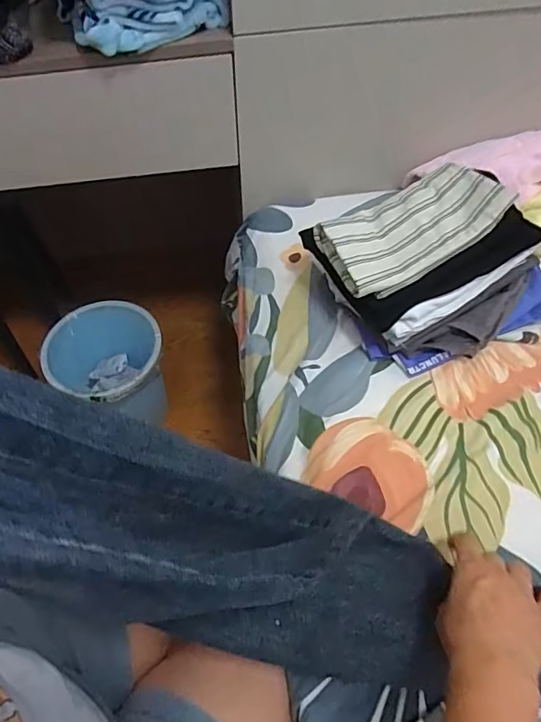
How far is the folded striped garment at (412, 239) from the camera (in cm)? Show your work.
Edges: (334, 270), (505, 188)
True size ≈ 23.8 cm
Size in pixels = √((505 - 334)² + (270 - 188)²) = 190 px
Focal length ≈ 510 px
Depth = focal length · true size / size in pixels = 510 · 23.8 / 190 = 63.9 cm
